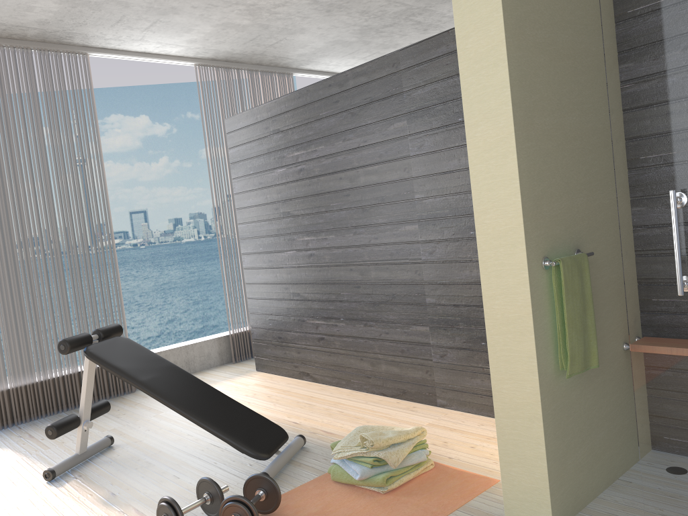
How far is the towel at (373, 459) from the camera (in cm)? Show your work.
Opposite edges: (331, 450), (428, 448)
Actual size ≈ 45.8 cm
Size in pixels = √((428 - 331)² + (450 - 448)²) = 97 px
Focal length ≈ 600 px
Depth = focal length × actual size / size in pixels = 600 × 45.8 / 97 = 283.3 cm
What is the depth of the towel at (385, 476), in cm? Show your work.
Opposite edges: (328, 469), (426, 465)
Actual size ≈ 45.8 cm
Size in pixels = √((426 - 328)² + (469 - 465)²) = 98 px
Depth = focal length × actual size / size in pixels = 600 × 45.8 / 98 = 280.4 cm
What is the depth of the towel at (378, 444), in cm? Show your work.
Opposite edges: (332, 454), (426, 430)
Actual size ≈ 45.4 cm
Size in pixels = √((426 - 332)² + (454 - 430)²) = 97 px
Depth = focal length × actual size / size in pixels = 600 × 45.4 / 97 = 280.8 cm
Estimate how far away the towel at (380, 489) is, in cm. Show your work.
Opposite edges: (328, 470), (434, 465)
Actual size ≈ 49.5 cm
Size in pixels = √((434 - 328)² + (470 - 465)²) = 106 px
Depth = focal length × actual size / size in pixels = 600 × 49.5 / 106 = 280.2 cm
